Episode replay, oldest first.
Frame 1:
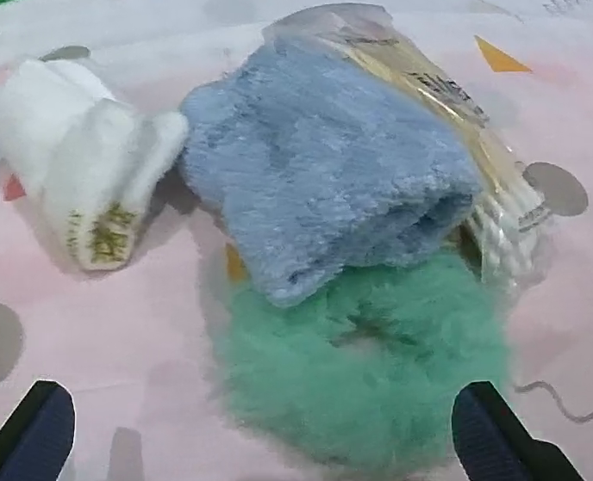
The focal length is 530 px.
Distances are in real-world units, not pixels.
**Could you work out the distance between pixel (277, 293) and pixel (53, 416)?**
about 6.1 centimeters

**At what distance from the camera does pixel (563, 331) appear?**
about 17.1 centimeters

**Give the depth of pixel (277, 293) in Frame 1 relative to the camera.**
about 13.0 centimeters

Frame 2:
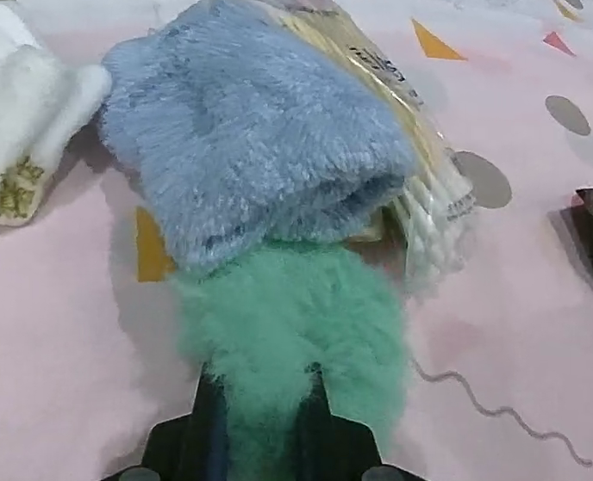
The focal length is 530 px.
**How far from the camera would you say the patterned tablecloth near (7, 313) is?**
about 14.1 centimeters

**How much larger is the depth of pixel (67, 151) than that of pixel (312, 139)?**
about 5.4 centimeters

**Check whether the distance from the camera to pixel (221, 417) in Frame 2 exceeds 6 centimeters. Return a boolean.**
true

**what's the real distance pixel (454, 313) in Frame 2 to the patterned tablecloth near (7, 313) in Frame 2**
about 14.6 centimeters

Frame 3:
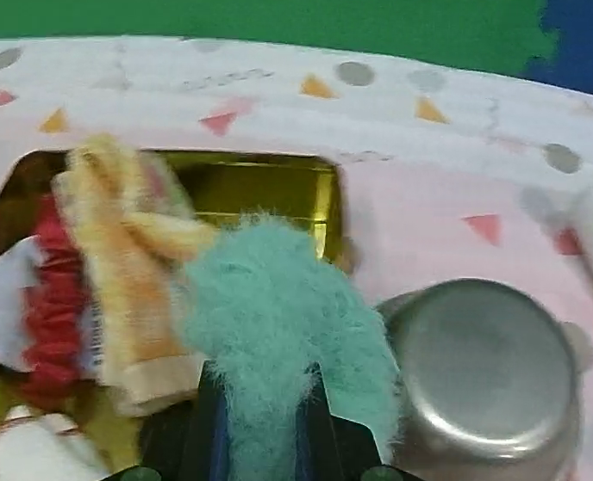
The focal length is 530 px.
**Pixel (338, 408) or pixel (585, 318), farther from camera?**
pixel (585, 318)

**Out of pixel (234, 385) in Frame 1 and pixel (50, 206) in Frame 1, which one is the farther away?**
pixel (50, 206) in Frame 1

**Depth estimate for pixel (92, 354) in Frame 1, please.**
about 15.8 centimeters

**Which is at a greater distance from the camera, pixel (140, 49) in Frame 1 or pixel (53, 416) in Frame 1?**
pixel (140, 49) in Frame 1

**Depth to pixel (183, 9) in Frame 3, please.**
about 42.1 centimeters

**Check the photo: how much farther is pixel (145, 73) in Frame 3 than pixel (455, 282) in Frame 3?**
about 16.3 centimeters

